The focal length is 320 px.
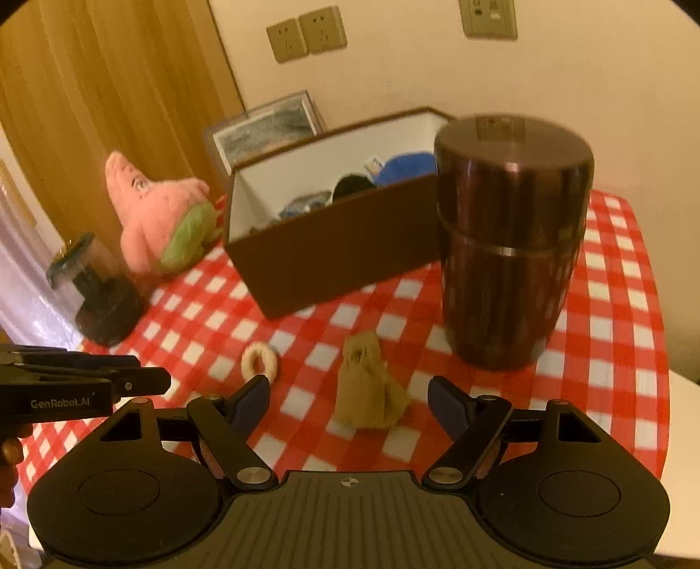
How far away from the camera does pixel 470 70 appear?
39.4 centimetres

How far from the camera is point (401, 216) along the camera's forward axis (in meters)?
0.321

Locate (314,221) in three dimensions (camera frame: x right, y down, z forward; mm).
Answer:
(-31, -76, 299)

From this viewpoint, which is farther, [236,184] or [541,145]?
[236,184]

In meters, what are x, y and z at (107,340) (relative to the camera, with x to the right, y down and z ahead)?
(-0.368, 0.057, 0.400)

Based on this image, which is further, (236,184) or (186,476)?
(236,184)

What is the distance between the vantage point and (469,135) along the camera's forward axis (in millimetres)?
172

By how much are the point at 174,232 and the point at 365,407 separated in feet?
1.264

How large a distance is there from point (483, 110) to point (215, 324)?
522 mm

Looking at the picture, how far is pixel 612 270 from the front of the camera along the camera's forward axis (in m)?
0.300

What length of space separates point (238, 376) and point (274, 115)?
48.1cm

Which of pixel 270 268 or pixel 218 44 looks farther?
pixel 218 44

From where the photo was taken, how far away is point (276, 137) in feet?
1.821

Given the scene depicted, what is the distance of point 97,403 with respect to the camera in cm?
12.6

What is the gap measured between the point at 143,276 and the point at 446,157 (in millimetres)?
561

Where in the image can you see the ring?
(261, 356)

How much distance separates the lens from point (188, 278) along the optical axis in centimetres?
47.9

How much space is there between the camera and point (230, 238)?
31.3cm
